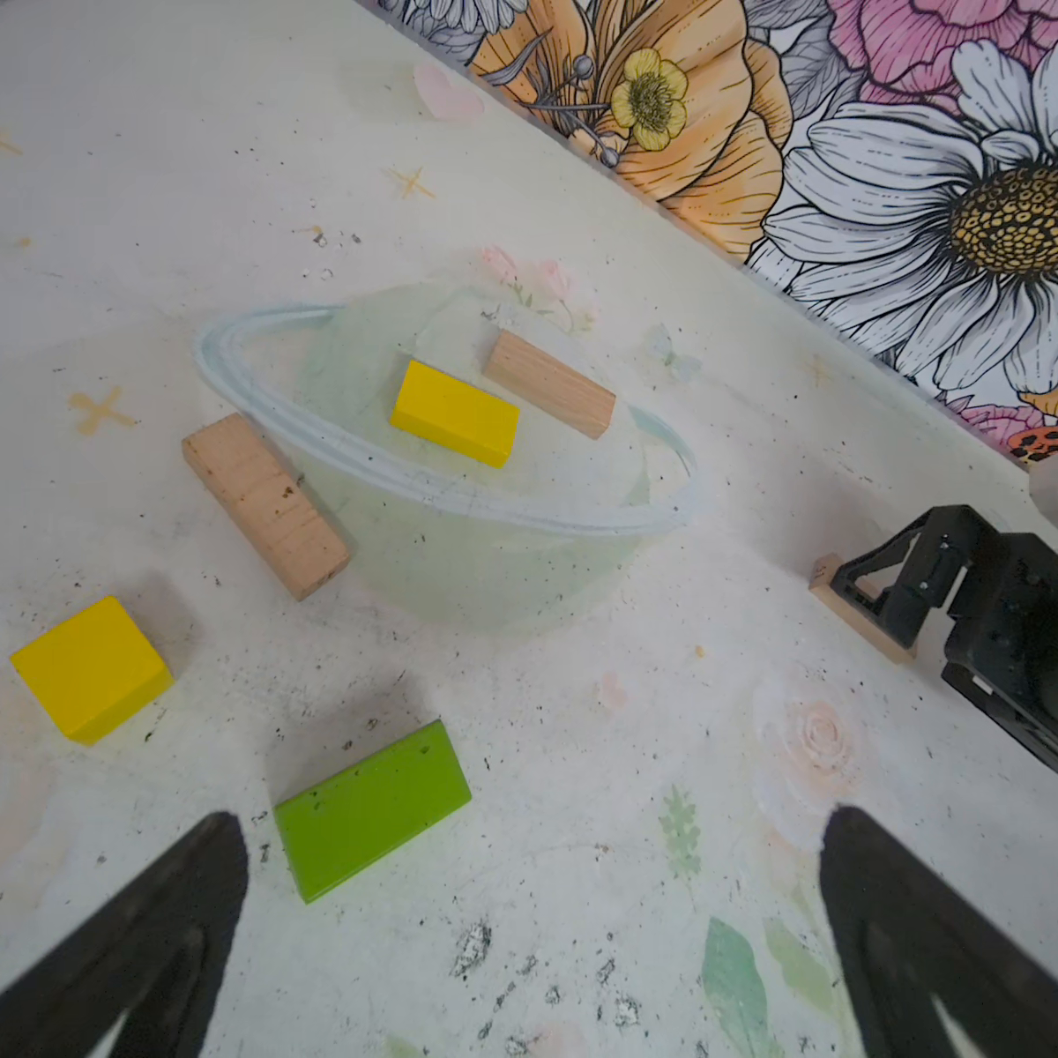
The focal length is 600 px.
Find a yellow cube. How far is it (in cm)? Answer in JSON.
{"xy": [91, 668], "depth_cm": 18.4}
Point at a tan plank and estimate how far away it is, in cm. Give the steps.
Location: (265, 503)
Endpoints: (208, 426), (327, 580)
Apparent span = sqrt((327 - 208)^2 + (580 - 426)^2) = 195 px
True span: about 7.7 cm
Distance from the camera = focal length * true span / apparent span = 600 * 7.7 / 195 = 23.7 cm
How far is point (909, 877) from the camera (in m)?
0.077
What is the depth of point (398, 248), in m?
0.342
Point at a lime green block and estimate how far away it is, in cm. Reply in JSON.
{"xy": [371, 812], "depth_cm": 20.1}
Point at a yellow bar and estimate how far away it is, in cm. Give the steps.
Location: (455, 413)
Endpoints: (400, 391), (513, 440)
Apparent span = sqrt((513 - 400)^2 + (440 - 391)^2) = 123 px
True span: about 6.0 cm
Distance from the camera = focal length * true span / apparent span = 600 * 6.0 / 123 = 29.3 cm
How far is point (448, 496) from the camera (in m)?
0.293
